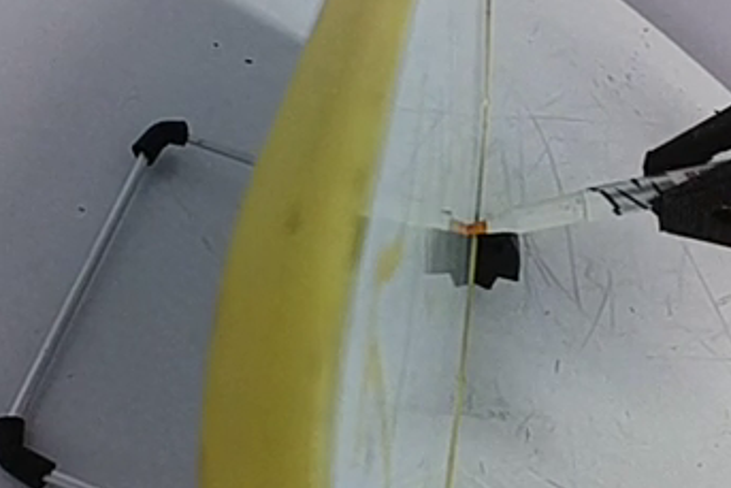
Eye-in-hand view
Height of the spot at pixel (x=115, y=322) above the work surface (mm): 0
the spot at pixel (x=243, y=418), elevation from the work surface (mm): 183
